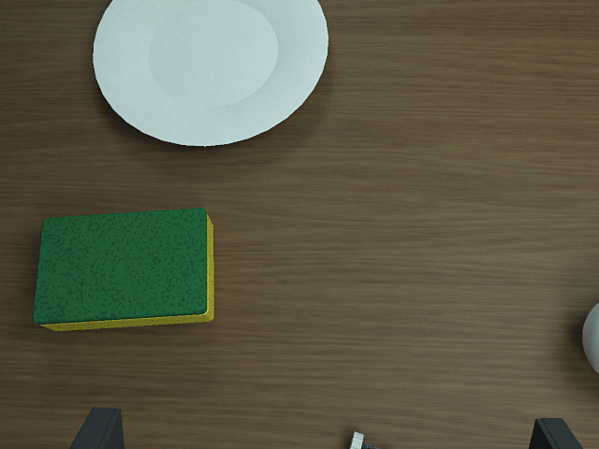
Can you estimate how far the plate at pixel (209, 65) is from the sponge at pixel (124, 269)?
17.7 cm
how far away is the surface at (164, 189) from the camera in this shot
40.9 cm
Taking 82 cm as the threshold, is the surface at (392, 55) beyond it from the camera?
no
